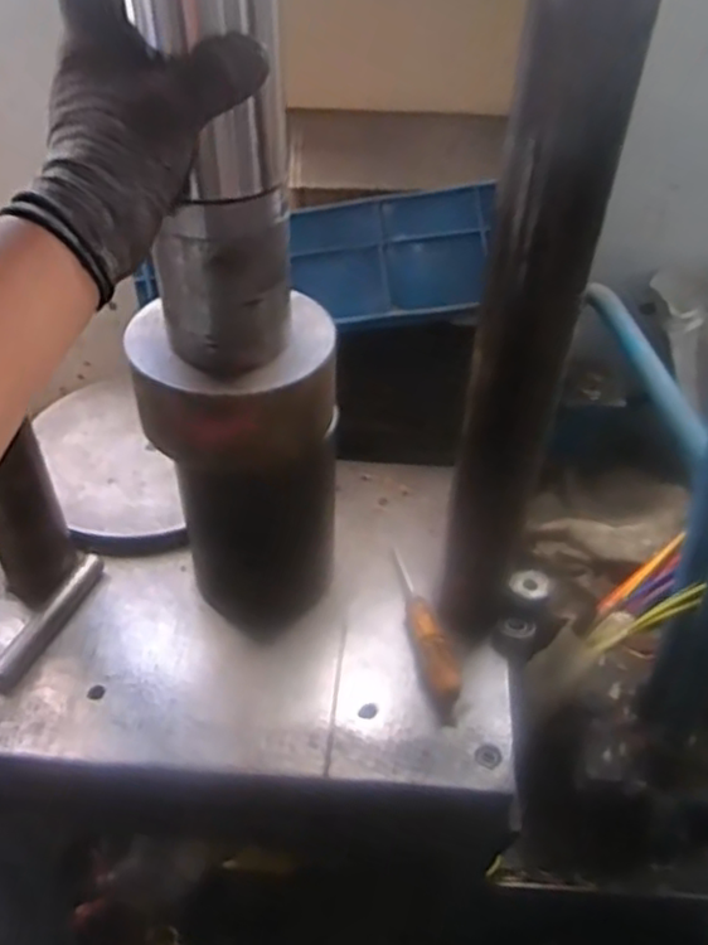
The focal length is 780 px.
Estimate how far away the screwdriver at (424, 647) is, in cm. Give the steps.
Edge pixels: (396, 549), (449, 723)
Physical size across the line of sight ≈ 16.2 cm
Size in pixels = √((449 − 396)² + (723 − 549)²) = 182 px
Distance = focal length × physical size / size in pixels = 780 × 16.2 / 182 = 69.4 cm
